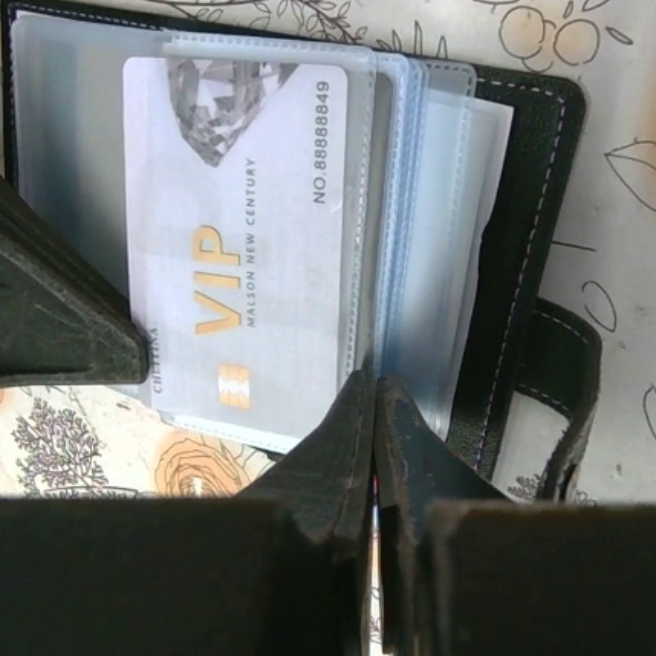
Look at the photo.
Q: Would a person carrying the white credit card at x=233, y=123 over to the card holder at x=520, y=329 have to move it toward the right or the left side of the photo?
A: right
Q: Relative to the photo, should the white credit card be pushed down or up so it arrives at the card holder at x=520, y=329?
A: down
